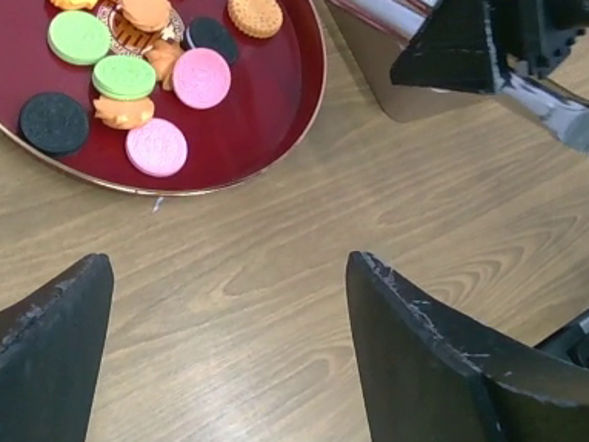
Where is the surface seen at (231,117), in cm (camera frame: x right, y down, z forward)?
(-4.9, -7.9, 45.6)

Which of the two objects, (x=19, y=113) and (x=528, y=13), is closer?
(x=528, y=13)

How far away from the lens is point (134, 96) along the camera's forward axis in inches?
15.95

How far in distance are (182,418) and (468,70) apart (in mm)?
266

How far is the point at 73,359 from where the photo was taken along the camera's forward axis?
0.366ft

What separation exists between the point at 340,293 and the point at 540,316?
0.666 feet

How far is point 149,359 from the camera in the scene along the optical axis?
1.205 feet

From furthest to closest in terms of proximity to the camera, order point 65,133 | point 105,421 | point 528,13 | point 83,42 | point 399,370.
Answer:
point 83,42 → point 65,133 → point 105,421 → point 528,13 → point 399,370

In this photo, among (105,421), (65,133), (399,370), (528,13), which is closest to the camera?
(399,370)

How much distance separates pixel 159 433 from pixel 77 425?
0.26 meters

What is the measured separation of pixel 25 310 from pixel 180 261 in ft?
0.99

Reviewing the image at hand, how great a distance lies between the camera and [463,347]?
91mm

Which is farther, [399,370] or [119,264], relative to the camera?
[119,264]

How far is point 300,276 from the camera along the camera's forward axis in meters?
0.44

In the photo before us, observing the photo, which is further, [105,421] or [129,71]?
[129,71]

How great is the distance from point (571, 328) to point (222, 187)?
1.146 feet

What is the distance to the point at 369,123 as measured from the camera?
52.8cm

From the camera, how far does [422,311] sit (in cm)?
10.6

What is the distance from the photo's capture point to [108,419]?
344 mm

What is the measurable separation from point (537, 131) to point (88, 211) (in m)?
0.47

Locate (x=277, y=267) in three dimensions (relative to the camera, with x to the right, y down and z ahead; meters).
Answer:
(-0.013, 0.033, 0.434)

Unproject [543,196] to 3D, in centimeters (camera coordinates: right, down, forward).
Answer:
(23.9, -2.4, 60.3)

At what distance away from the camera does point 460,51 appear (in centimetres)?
35.0
